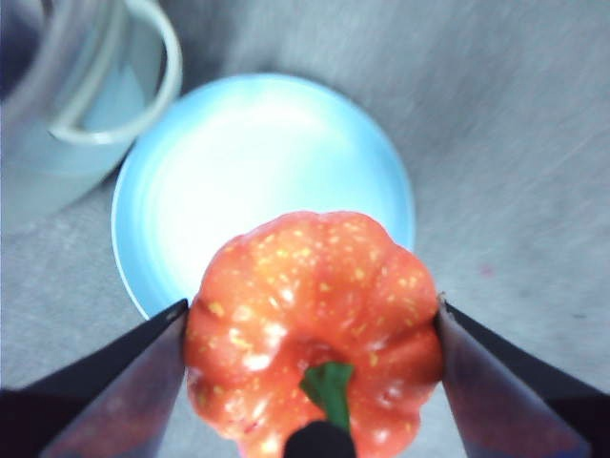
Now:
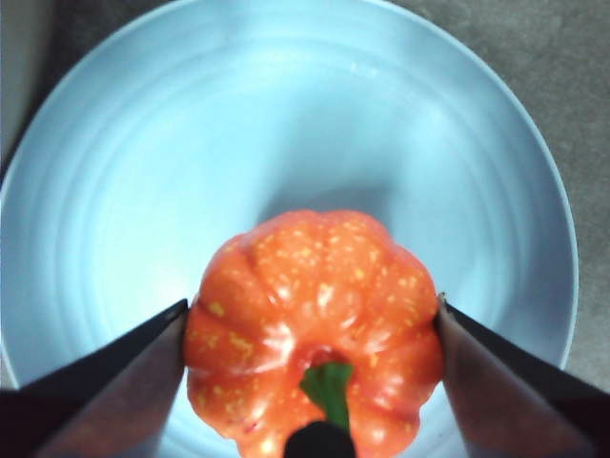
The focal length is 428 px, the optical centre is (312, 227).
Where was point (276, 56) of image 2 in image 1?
[275, 109]
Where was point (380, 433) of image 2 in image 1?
moved
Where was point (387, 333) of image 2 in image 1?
moved
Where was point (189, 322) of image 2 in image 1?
on the gripper
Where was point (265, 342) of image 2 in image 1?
moved
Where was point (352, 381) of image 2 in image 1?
moved
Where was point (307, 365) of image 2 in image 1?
moved
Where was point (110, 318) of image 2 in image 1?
[167, 247]
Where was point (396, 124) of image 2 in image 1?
[335, 150]
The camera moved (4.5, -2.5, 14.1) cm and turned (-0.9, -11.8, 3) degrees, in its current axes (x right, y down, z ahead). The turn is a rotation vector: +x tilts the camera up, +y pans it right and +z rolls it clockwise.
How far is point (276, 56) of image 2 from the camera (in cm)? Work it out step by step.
Match in image 1: (275, 109)
Lens distortion: small
Without the rotation = (275, 109) rotated by (0.9, 11.8, -3) degrees = (357, 101)
Parallax in x = 357 - 276 = 81 px
Pixels from centre = 357 - 312 = 45 px
Depth = (focal length * move right - pixels from centre * move ahead) / parallax = (428 * 4.5 - 45 * 14.1) / 81 = (1926 - 634.5) / 81 = 1291.5 / 81 = 15.9 cm
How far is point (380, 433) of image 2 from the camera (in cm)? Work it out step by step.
Match in image 1: it moved, so can't triangulate
Estimated depth ~ 10.5 cm
